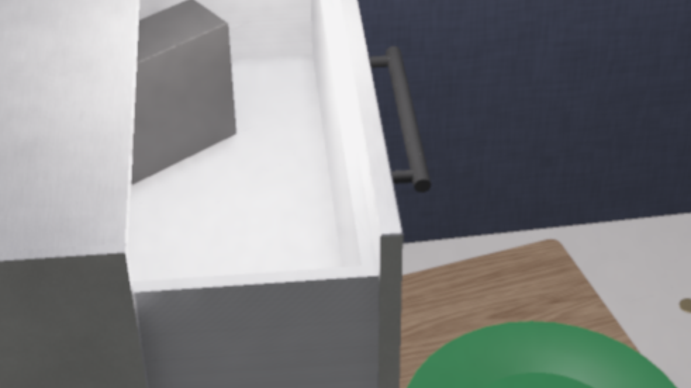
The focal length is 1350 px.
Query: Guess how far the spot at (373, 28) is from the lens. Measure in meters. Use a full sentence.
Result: Looking through the camera, the spot at (373, 28) is about 1.60 m away.
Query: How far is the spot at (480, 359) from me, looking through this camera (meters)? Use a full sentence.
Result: Along the camera's viewing axis, the spot at (480, 359) is 1.28 m out.
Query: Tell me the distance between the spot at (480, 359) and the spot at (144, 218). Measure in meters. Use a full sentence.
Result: Measured in 3D, the distance from the spot at (480, 359) to the spot at (144, 218) is 0.46 m.
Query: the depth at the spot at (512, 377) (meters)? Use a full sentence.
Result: The estimated depth of the spot at (512, 377) from the camera is 1.27 m.
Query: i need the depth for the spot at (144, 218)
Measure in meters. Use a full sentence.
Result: The distance between the camera and the spot at (144, 218) comes out to 0.93 m.
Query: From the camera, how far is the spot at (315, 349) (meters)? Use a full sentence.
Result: The camera is separated from the spot at (315, 349) by 0.74 m.
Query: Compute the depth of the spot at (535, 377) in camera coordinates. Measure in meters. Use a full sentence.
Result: Seen from the camera, the spot at (535, 377) lies at a depth of 1.27 m.
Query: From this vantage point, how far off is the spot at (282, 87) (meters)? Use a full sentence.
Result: Looking through the camera, the spot at (282, 87) is about 1.05 m away.
